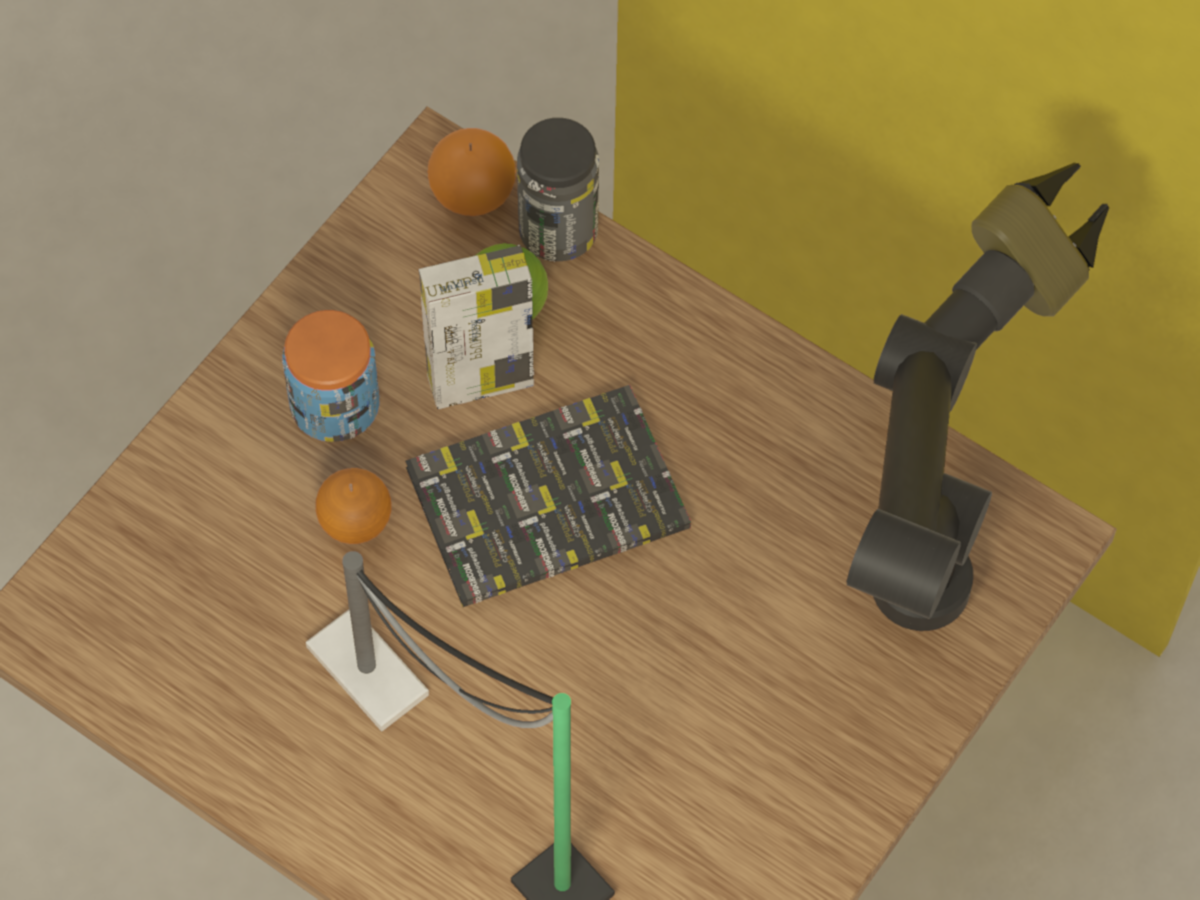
Question: The book @ <547, 495> — depth?
Answer: 9.6 ft

Question: Camera distance of the jar @ <558, 189>?
Answer: 9.6 ft

Question: distance camera the box @ <478, 326>
Answer: 9.4 ft

Question: depth check: point <795, 601> beyond point <85, 64>? Write 1 for yes and 0 for no.
Answer: 0

Question: Work out how far the book @ <547, 495> is from point <1019, 368>.
Answer: 2.6 ft

Question: Which of these is closer to the viewer: point <286, 523> or point <1019, 368>?
Answer: Point <286, 523>

Question: Camera-to-point <1078, 277> range?
Answer: 9.7 ft

Question: What distance separates point <85, 64> from the box @ <478, 326>?
Answer: 5.0 ft

